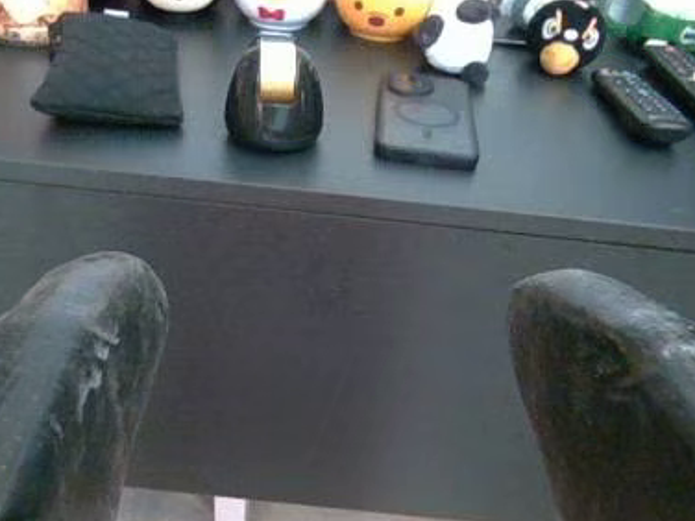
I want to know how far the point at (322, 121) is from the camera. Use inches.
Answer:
22.1 inches, roughly.
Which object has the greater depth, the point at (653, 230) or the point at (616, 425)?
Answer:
The point at (653, 230) is deeper.
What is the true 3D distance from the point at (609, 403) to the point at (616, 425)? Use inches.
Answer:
Around 0.1 inches, point to point.
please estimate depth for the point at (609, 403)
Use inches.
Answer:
Somewhere near 2.9 inches.
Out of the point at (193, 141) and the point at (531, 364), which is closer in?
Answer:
The point at (531, 364), by the look of it.
